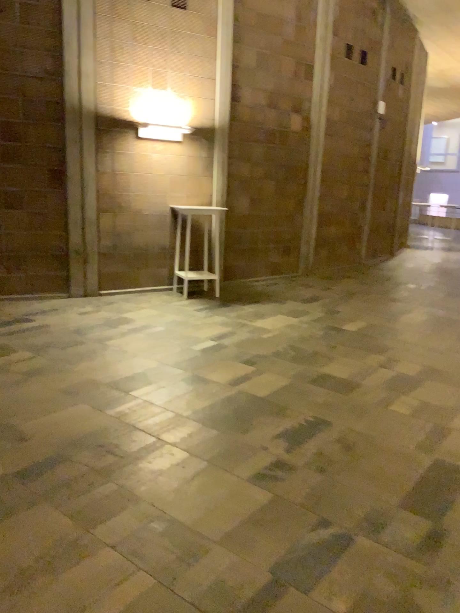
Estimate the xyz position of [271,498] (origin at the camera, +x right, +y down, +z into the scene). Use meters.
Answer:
(0.20, 0.94, 2.43)

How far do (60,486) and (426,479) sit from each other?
1845mm

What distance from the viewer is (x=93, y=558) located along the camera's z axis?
2.00 metres

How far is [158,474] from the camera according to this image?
8.46 ft

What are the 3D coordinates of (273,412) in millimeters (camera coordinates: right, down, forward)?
(290, 738, 3355)

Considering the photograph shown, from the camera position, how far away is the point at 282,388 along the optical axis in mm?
3754

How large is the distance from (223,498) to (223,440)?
1.81 feet

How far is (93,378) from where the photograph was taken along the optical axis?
379 cm

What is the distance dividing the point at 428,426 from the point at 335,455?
2.60 feet

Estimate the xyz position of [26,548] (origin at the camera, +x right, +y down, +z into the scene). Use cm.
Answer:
(-81, 99, 204)

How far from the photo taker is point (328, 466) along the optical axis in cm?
271

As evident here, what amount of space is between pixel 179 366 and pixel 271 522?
201 cm

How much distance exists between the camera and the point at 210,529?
2.19 meters

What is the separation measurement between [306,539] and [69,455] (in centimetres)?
132

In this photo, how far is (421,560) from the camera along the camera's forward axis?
81.2 inches

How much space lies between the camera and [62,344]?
448 centimetres

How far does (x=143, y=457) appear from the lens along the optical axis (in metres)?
2.73
